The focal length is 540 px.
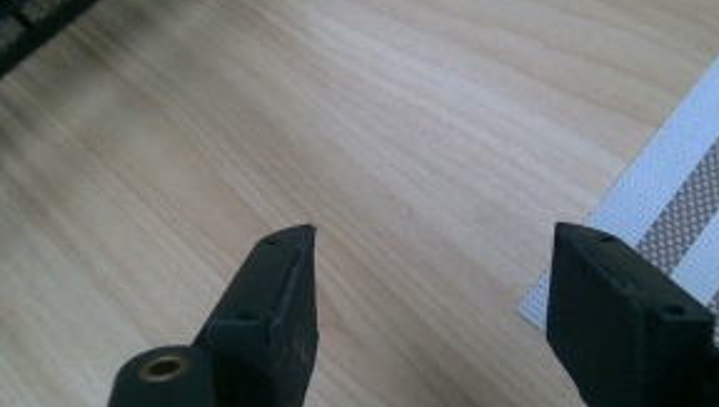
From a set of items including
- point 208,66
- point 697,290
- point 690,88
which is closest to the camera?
point 697,290

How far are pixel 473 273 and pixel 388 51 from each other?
8.2cm

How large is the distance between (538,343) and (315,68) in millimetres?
112

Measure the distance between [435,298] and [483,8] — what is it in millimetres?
103

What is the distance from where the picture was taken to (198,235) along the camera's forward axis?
6.47 inches

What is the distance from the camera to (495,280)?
0.478ft

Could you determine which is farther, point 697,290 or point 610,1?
point 610,1

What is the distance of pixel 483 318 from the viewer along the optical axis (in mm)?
142

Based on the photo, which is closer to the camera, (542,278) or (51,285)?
(542,278)

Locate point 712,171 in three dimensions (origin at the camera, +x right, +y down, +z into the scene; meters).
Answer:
(0.101, -0.009, 0.150)

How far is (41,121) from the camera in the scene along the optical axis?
19.2 cm

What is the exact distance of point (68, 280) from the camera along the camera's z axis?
164 millimetres

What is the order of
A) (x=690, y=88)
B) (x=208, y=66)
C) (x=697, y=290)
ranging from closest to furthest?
(x=697, y=290)
(x=690, y=88)
(x=208, y=66)

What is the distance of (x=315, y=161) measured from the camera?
170 mm

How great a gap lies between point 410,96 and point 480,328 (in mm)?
77

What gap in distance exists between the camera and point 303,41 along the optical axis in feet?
0.62

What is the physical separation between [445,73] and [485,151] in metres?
0.03

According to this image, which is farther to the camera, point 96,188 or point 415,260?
point 96,188

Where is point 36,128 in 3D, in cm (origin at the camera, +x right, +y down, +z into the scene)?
(-11.0, -2.5, 19.1)

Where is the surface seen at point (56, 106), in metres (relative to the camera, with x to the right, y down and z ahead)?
(-0.104, -0.033, 0.193)

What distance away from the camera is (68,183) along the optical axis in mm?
179

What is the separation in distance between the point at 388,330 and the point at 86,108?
5.11 inches

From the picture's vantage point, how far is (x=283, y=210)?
0.16 m
